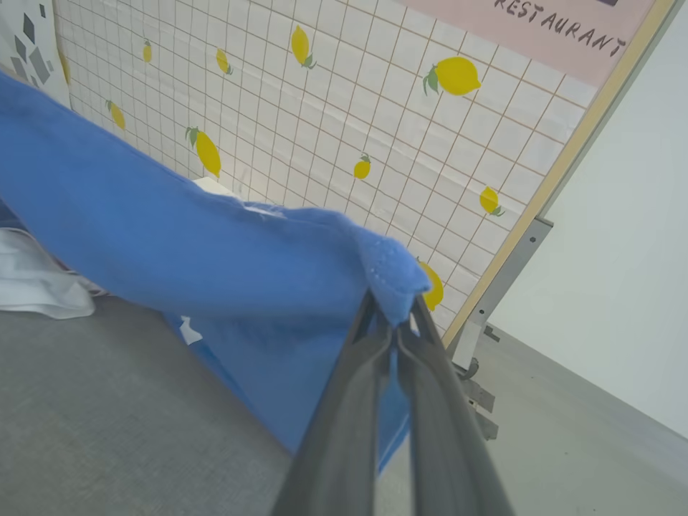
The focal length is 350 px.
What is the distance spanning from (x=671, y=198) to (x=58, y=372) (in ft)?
2.73

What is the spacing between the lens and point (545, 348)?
794 mm

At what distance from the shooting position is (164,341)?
295 mm

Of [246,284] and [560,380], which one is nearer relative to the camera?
[246,284]

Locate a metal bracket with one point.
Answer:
(494,287)

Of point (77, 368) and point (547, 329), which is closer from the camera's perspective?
point (77, 368)

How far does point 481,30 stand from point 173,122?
0.74 meters

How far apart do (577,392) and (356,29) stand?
0.92 meters

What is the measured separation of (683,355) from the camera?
634 mm

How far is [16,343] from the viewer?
0.25m

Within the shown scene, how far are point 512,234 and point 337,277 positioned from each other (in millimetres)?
517

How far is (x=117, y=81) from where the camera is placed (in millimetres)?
954

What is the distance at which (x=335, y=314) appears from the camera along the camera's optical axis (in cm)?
14.2

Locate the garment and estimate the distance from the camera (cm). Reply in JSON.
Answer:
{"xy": [136, 229], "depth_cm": 17.3}

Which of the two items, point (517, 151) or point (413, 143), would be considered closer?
point (517, 151)

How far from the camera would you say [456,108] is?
53.9 centimetres

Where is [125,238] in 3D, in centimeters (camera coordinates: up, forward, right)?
(0.9, 17.2, -10.0)

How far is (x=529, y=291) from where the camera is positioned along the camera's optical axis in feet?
2.48

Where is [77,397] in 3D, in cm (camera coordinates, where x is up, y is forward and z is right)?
(-8.8, 23.7, -16.8)
